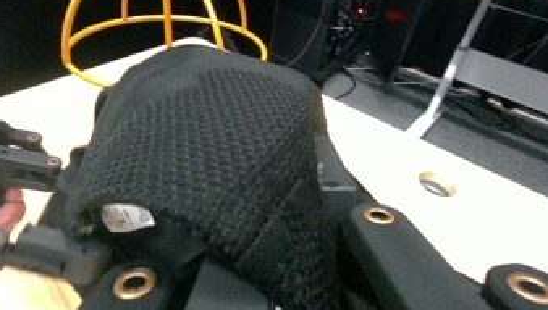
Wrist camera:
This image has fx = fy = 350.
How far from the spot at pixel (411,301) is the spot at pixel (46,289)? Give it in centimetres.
around 33.5 centimetres
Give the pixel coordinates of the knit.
(207,138)
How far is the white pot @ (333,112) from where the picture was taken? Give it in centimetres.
This image doesn't seem to have a white pot in it.
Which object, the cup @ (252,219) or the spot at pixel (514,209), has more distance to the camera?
This photo doesn't show any cup.
